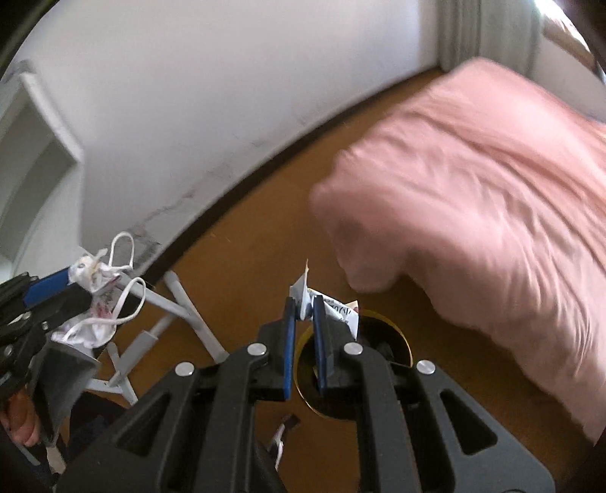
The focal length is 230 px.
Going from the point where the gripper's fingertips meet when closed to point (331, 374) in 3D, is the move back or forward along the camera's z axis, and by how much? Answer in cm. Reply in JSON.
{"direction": "back", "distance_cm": 6.0}

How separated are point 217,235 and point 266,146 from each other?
0.450 m

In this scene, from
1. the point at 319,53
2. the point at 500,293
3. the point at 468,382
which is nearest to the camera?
the point at 500,293

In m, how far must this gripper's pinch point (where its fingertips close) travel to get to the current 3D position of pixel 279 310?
0.635

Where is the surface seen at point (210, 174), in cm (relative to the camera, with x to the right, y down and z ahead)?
(-38.0, -29.8, 84.6)

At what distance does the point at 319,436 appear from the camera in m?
0.519

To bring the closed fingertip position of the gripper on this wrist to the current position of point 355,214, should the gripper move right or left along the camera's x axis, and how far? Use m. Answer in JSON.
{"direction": "right", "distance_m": 0.084}

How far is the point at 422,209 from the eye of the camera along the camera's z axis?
1.075 feet

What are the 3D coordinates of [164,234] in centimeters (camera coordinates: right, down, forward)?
(-58.4, -5.7, 83.6)

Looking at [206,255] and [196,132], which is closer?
[196,132]

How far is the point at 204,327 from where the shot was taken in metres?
0.730

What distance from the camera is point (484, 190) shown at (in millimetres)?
356

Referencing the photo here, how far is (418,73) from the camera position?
1413mm

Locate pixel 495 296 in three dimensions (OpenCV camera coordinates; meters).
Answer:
(0.294, 0.073, 0.262)

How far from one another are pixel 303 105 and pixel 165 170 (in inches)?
27.08

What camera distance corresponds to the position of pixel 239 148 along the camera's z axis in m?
0.871

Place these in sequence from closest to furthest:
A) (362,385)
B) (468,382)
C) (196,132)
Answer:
(362,385)
(468,382)
(196,132)

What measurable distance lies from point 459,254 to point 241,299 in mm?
690

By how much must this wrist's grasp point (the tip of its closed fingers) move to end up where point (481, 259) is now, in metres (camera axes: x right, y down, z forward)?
(0.258, -0.021, 0.140)

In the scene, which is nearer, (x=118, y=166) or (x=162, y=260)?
(x=118, y=166)

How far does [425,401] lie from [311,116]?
1209 millimetres

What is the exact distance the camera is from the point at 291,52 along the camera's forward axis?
0.717 m

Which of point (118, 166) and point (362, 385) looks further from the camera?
point (118, 166)

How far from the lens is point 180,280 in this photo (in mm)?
870

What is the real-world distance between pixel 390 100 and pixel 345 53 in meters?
0.559

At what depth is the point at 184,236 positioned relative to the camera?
0.894m

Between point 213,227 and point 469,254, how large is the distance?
0.955 m
